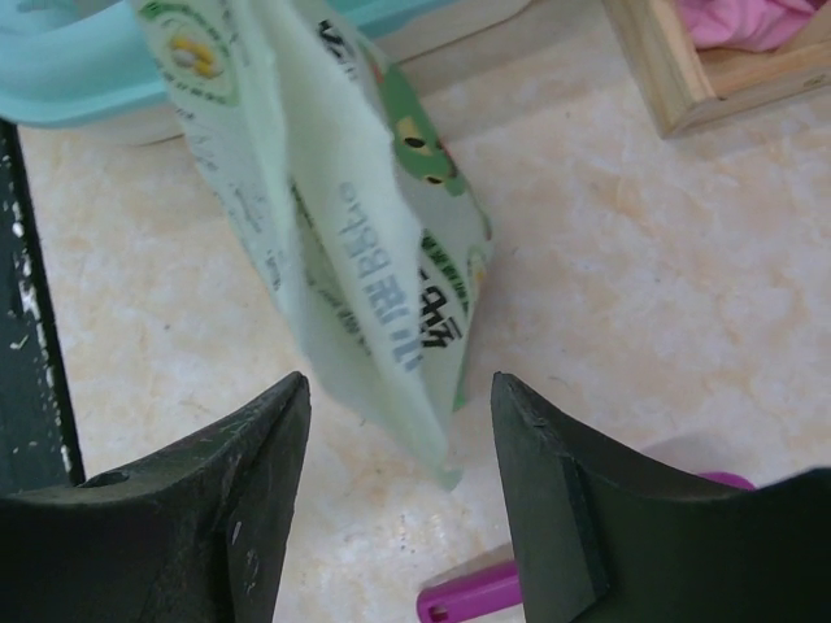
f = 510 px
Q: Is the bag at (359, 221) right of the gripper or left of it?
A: Left.
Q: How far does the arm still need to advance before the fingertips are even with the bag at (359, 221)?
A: 4.7 centimeters.
